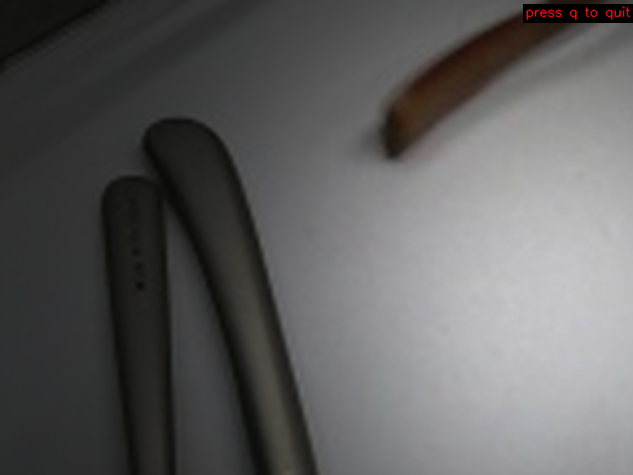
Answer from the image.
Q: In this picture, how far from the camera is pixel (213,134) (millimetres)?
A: 233
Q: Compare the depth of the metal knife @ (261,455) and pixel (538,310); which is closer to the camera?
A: metal knife @ (261,455)
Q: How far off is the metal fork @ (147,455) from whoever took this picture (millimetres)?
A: 161
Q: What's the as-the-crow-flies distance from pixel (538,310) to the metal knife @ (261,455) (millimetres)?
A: 72
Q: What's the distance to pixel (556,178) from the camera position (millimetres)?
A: 238
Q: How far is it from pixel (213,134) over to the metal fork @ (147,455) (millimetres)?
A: 95
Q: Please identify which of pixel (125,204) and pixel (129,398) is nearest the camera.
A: pixel (129,398)
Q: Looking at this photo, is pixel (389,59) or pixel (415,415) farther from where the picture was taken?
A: pixel (389,59)
